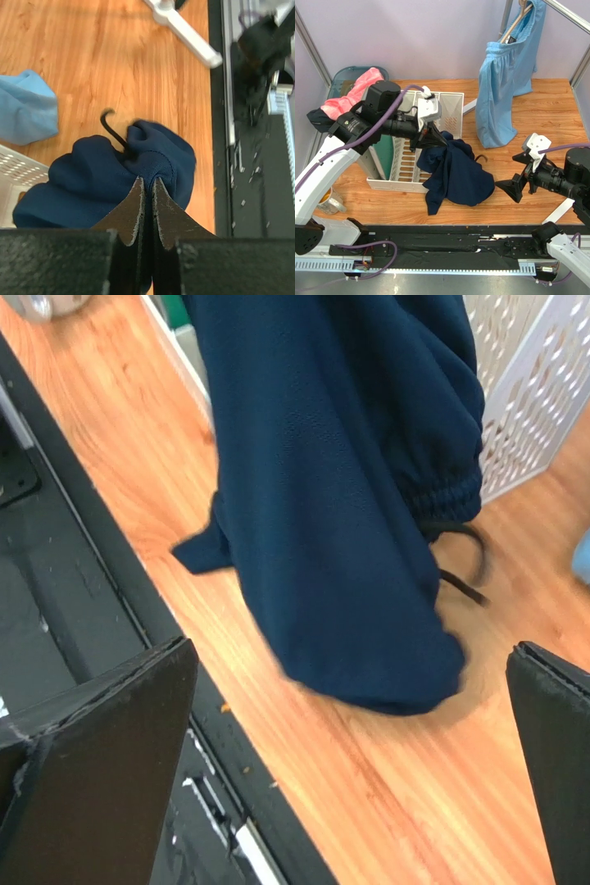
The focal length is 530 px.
### Lateral offset, tool tip to the shorts at [342, 479]?
Left by 0.6 cm.

### What forward advance puts the fingertips level with the shorts at [342, 479]?
About 11.8 cm.

